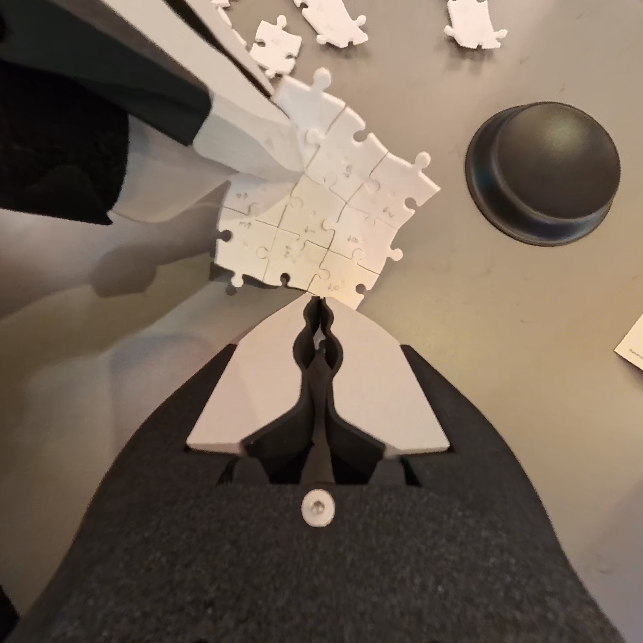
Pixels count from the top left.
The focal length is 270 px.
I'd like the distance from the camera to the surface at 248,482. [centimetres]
I'd say 6 centimetres.
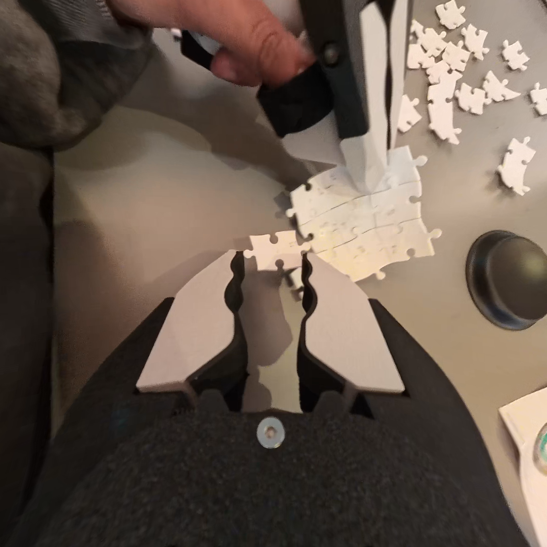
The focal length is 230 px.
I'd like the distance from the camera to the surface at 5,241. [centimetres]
I'd say 11 centimetres.
